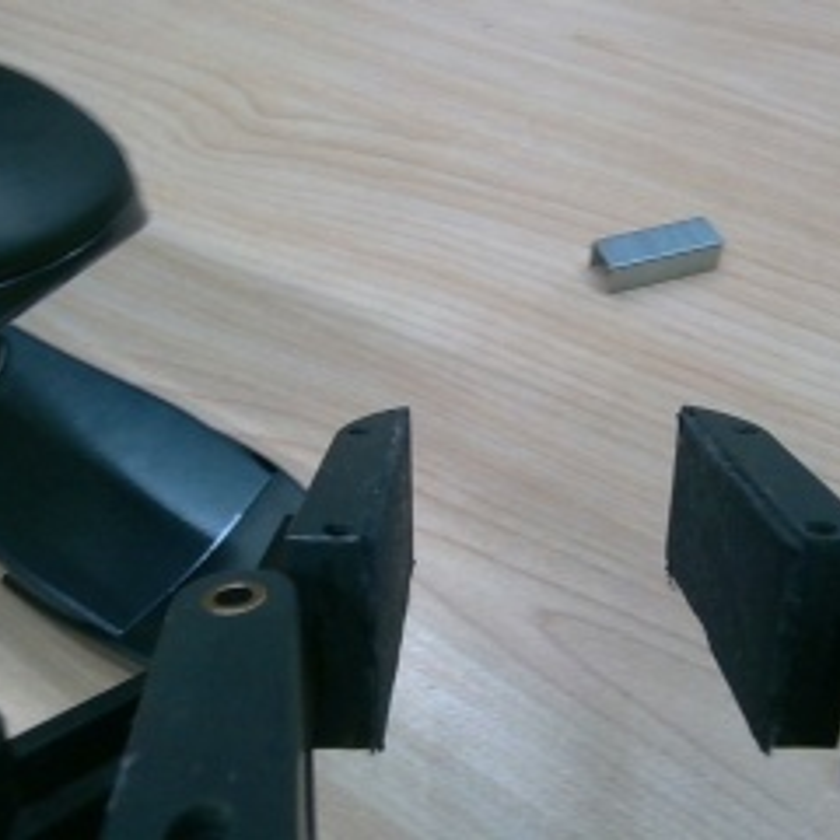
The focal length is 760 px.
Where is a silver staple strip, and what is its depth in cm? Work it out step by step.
Pixel: (666, 253)
Edges: (597, 267), (724, 240)
Apparent span = √((724 − 597)² + (267 − 240)²) = 130 px
Physical span ≈ 3.7 cm
Depth = focal length × physical span ÷ apparent span = 760 × 3.7 ÷ 130 = 21.6 cm
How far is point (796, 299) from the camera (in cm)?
21.1
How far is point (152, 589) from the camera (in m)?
0.142
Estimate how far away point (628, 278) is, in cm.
21.0
